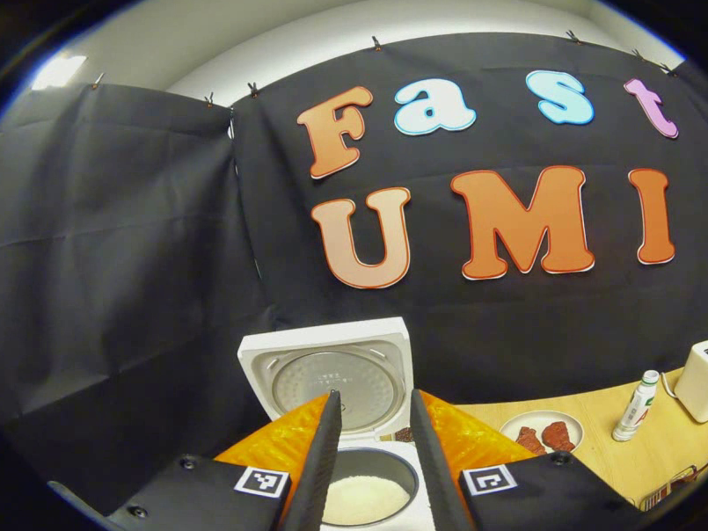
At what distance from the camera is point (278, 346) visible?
0.341m

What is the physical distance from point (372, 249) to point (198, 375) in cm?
67.7

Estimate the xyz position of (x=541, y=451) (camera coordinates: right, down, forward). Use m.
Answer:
(0.381, 0.429, 0.356)

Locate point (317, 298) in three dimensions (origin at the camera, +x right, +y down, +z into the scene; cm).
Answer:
(-12.8, 12.8, 95.3)

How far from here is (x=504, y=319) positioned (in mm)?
648

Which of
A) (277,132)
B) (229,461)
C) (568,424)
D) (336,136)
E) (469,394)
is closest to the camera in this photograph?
(229,461)

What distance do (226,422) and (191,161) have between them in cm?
101.0

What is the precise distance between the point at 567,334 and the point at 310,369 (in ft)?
2.121

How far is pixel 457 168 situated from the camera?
0.655m

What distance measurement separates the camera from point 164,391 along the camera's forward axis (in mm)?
560

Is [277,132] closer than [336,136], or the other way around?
[336,136]

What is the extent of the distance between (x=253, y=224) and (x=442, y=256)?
0.705m

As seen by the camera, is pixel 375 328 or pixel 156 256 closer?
pixel 375 328

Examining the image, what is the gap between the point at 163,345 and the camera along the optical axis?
1.988ft

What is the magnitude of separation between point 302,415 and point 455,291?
2.178 ft

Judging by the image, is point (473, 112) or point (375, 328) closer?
point (375, 328)

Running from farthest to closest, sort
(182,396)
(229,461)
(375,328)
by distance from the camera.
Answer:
1. (182,396)
2. (375,328)
3. (229,461)

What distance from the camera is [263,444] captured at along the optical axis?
85 mm

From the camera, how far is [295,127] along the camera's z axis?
88.3 centimetres

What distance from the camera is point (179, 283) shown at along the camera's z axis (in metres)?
0.706

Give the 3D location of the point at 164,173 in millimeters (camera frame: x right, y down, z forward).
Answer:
(-615, -346, 714)

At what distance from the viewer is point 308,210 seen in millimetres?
908

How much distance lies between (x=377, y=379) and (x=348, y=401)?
0.230 ft
